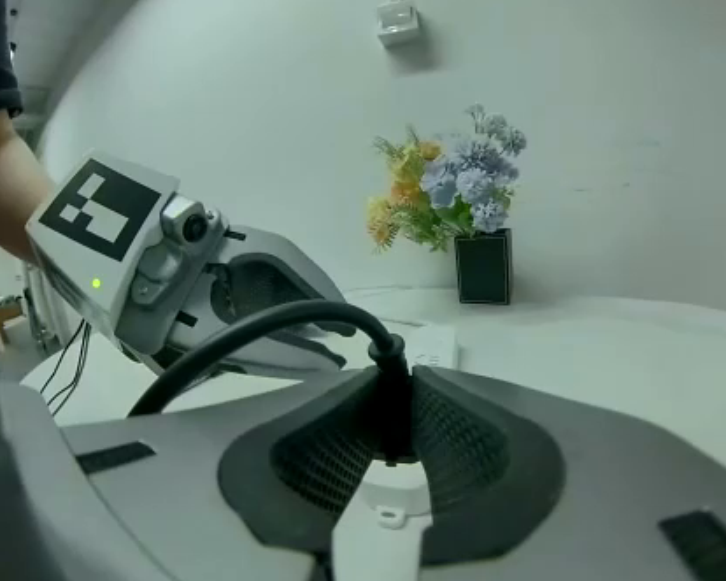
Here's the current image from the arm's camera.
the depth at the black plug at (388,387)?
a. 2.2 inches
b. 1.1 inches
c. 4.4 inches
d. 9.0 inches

c

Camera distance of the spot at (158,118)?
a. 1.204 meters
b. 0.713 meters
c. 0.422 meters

b

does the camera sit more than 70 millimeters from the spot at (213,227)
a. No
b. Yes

b

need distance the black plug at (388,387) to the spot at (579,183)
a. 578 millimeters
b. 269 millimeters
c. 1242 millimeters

a

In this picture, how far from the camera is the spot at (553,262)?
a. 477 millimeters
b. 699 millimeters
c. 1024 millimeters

a

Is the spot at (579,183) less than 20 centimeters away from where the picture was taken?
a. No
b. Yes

a

